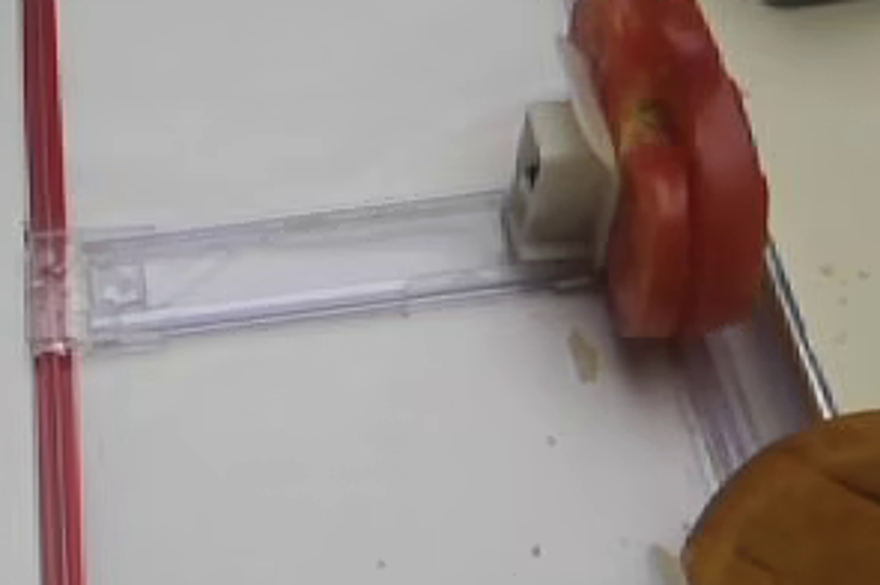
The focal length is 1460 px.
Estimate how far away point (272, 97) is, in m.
0.43
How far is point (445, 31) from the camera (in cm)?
44.3
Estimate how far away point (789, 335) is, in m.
0.37
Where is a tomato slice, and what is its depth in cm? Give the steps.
Position in the image: (648, 255)
Edges: (648, 138), (648, 338)
Size in pixels = 338 - 138 = 200 px
Physical size: about 4.7 cm
Distance from the camera = focal length * physical size / size in pixels = 1460 * 4.7 / 200 = 34.3 cm
